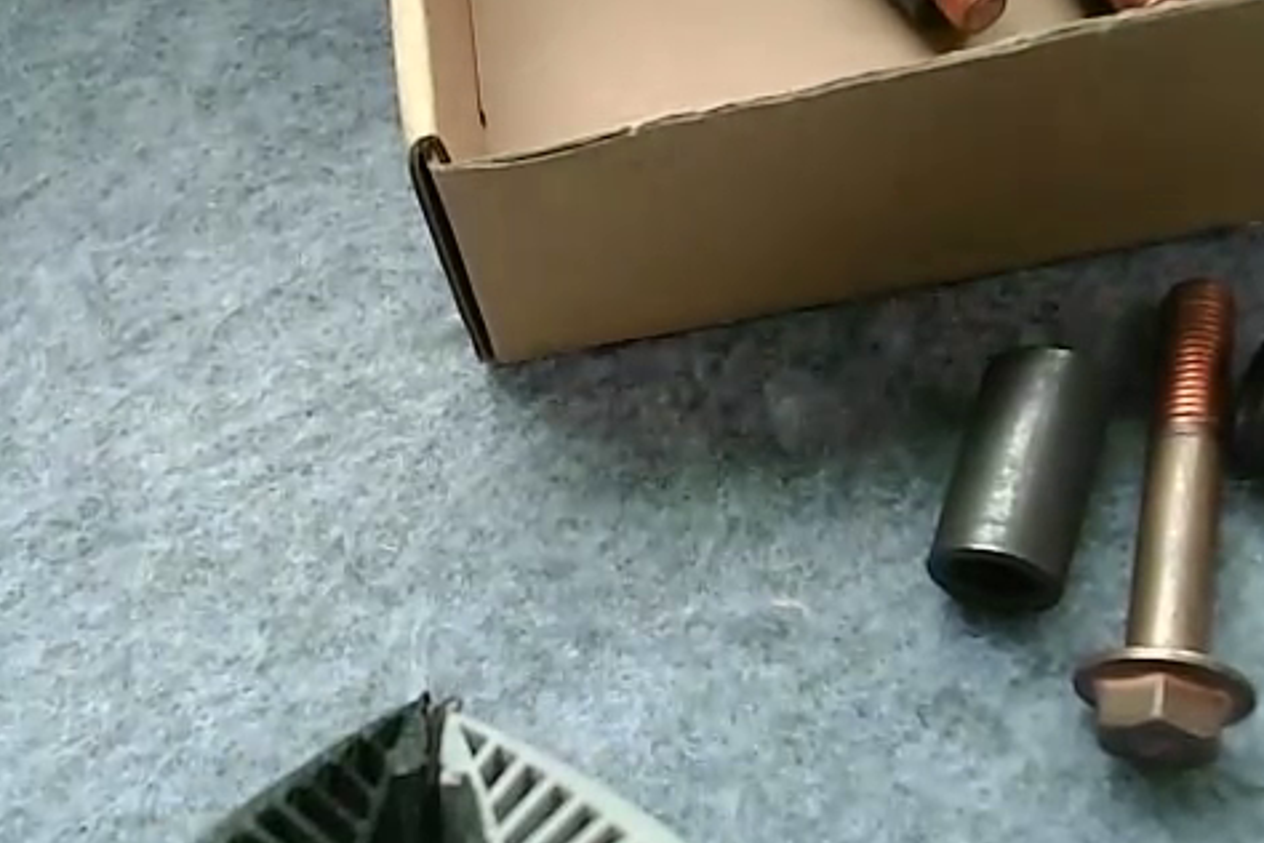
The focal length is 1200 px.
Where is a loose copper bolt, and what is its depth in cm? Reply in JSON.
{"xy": [1172, 526], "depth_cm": 16.3}
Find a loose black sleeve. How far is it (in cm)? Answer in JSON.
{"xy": [1017, 478], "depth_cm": 16.3}
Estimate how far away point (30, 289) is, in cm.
23.5
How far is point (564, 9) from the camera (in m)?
0.235
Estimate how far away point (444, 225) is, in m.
0.171
